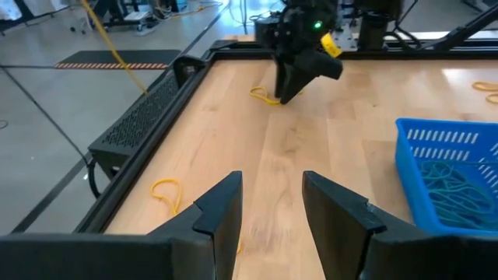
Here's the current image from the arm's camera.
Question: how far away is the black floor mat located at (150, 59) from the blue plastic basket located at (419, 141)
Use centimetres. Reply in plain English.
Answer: Going straight from the blue plastic basket located at (419, 141) to the black floor mat located at (150, 59) covers 308.7 centimeters.

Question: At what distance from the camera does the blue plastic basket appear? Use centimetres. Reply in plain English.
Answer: The camera sees the blue plastic basket at a depth of 31.0 centimeters.

